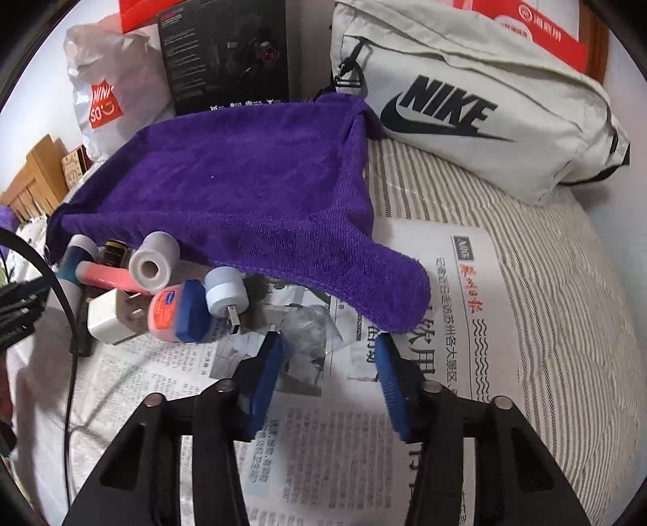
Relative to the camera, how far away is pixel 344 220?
0.120m

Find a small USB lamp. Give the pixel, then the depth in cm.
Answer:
[227,293], 12.0 cm

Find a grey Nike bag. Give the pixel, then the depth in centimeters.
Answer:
(465, 105), 16.7 centimeters

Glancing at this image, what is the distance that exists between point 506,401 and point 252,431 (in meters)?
0.084

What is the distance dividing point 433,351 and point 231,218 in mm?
131

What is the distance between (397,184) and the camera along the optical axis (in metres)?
0.206

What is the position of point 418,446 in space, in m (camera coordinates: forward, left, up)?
(0.092, -0.043, -0.082)

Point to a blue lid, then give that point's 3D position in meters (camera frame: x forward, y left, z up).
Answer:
[193,311], at (0.116, 0.071, -0.019)

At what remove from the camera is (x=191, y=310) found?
0.379ft

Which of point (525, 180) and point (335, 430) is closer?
point (335, 430)

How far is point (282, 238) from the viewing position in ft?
0.410

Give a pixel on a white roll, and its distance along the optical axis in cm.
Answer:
[154, 260], 12.2 cm

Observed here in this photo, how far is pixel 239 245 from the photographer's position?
134 mm

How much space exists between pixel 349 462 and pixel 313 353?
5.9 cm

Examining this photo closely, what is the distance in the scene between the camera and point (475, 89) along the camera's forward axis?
15.2 centimetres

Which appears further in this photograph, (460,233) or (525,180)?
(525,180)

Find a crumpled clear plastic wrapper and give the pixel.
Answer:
[307, 327]

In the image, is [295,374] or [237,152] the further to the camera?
[237,152]

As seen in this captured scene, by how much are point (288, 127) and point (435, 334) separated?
0.261 metres

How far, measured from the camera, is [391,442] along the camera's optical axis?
9.5cm

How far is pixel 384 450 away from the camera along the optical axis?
0.093 m

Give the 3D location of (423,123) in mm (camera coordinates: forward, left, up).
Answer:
(208, -98, 156)
